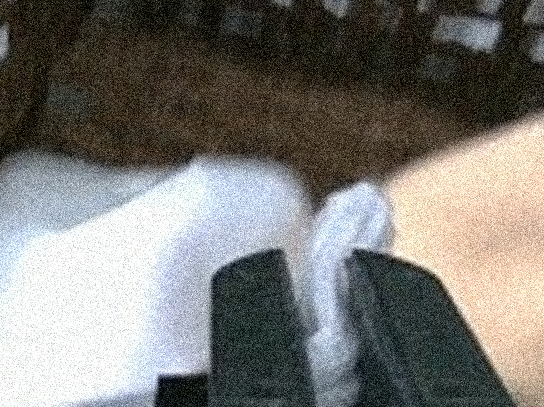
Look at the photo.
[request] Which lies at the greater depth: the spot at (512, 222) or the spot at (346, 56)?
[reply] the spot at (346, 56)
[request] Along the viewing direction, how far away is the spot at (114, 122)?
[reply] 8.4 inches
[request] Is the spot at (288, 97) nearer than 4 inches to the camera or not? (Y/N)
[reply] N
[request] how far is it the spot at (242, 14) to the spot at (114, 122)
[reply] 1.7 inches
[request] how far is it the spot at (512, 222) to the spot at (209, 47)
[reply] 3.6 inches
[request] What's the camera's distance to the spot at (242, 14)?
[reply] 9.0 inches
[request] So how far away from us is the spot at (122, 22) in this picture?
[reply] 9.0 inches
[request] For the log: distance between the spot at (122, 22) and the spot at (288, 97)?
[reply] 1.8 inches
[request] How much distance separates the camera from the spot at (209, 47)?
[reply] 8.9 inches
